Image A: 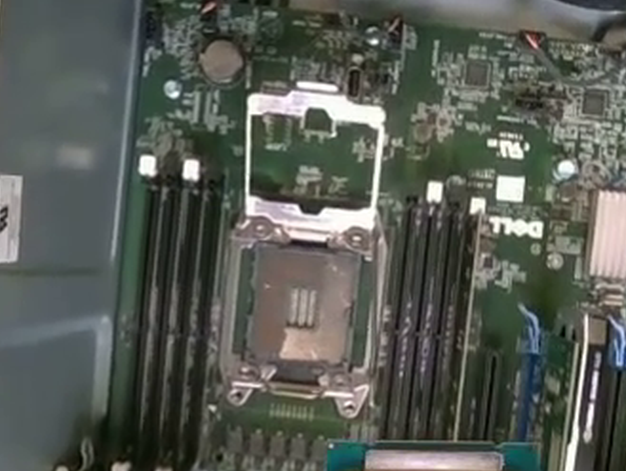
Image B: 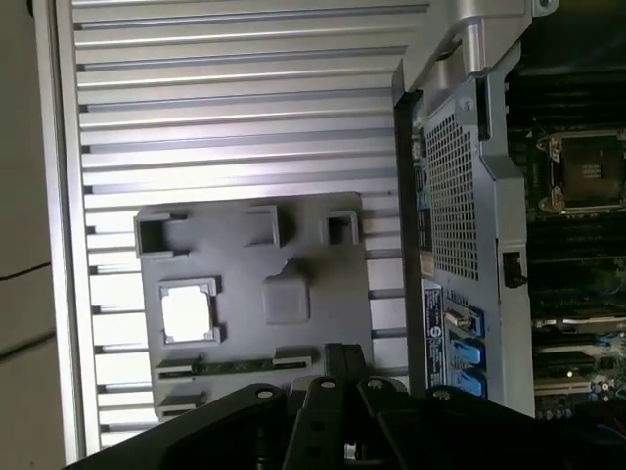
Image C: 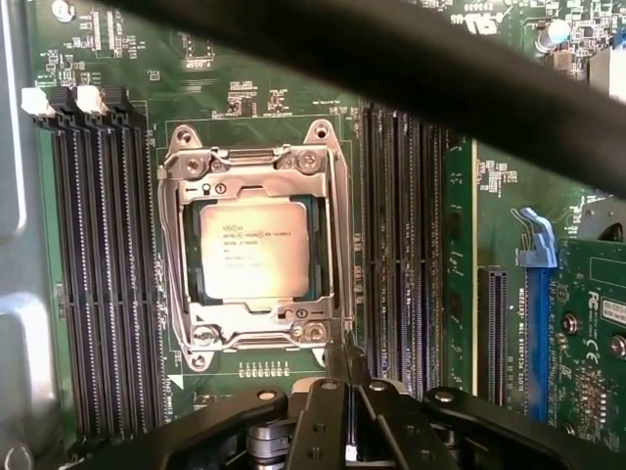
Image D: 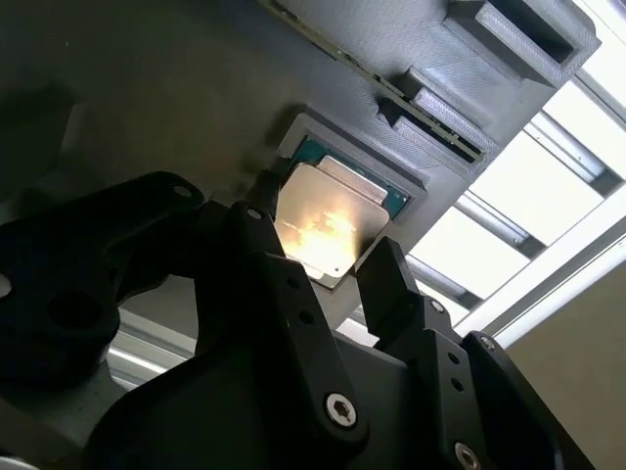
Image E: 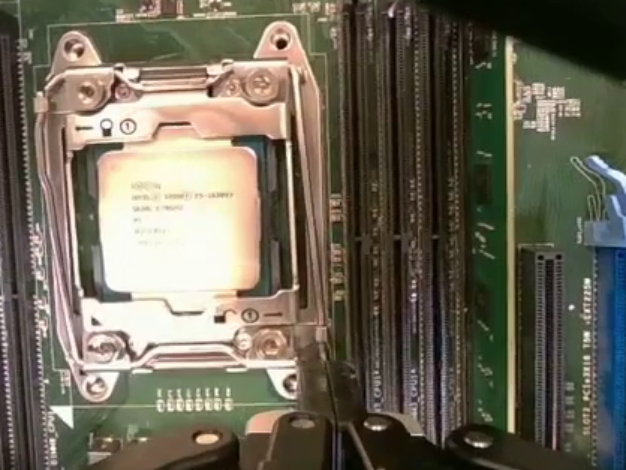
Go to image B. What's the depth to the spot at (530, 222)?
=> Approximately 358 mm.
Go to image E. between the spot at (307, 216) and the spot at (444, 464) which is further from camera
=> The spot at (307, 216) is more distant.
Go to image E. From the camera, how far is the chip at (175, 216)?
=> 153 mm or so.
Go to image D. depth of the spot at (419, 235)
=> Its depth is about 168 mm.
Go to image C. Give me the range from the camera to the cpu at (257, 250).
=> The camera is 153 mm from the cpu at (257, 250).
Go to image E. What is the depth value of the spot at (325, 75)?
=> The spot at (325, 75) sits about 155 mm away.
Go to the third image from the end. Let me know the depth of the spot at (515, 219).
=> The spot at (515, 219) sits about 158 mm away.
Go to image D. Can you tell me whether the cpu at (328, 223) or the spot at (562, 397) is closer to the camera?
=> Pretty sure it's the cpu at (328, 223).
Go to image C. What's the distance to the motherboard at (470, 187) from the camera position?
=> Maybe 129 mm.
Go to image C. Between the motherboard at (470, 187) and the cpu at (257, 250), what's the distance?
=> roughly 81 mm
